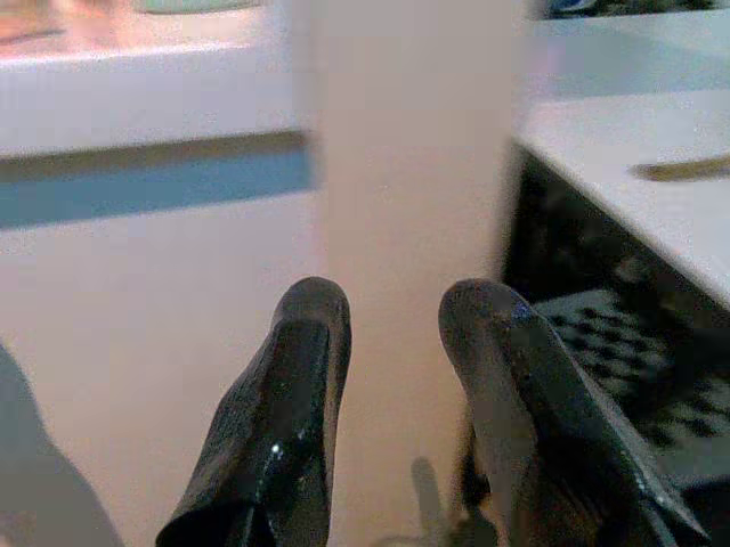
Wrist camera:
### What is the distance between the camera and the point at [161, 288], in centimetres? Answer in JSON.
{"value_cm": 25.1}

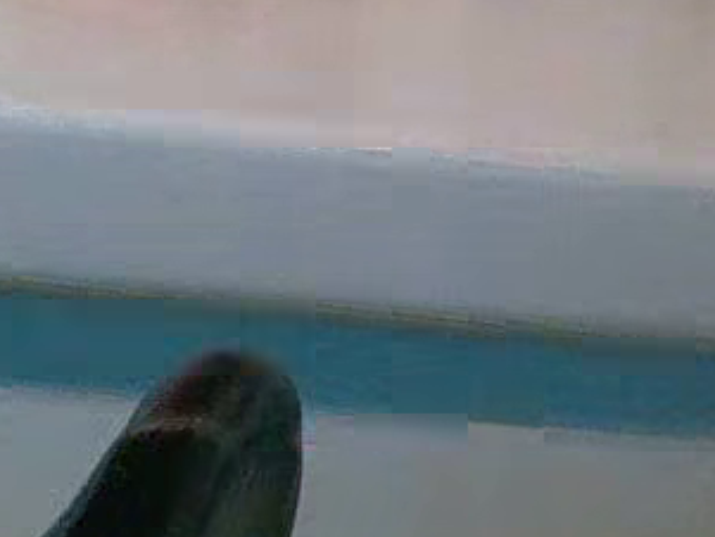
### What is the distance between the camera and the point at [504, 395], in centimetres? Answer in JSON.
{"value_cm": 21.8}

